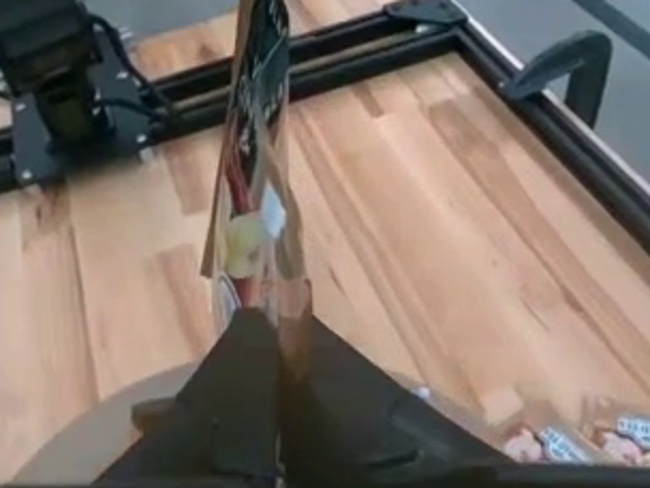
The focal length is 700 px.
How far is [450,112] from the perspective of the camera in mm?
624

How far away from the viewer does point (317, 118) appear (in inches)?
24.85

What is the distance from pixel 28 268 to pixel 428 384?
0.323 metres

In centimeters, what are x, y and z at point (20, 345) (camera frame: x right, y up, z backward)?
(-22.6, -7.6, -48.8)

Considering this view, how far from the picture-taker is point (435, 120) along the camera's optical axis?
617mm

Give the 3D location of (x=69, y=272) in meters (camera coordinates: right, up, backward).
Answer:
(-0.205, -0.023, -0.532)

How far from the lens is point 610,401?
44.4cm

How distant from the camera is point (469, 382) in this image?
0.456 meters

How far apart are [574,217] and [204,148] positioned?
30.4 cm

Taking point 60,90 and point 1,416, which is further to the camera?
point 60,90

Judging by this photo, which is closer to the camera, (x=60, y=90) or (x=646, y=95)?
(x=60, y=90)

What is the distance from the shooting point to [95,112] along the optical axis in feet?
1.963

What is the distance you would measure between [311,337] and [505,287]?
0.425 meters

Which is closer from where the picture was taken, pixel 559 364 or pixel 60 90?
pixel 559 364

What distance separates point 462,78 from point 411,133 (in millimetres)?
88

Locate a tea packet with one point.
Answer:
(257, 123)

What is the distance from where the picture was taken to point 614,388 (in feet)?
1.477

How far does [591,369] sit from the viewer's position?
1.506ft
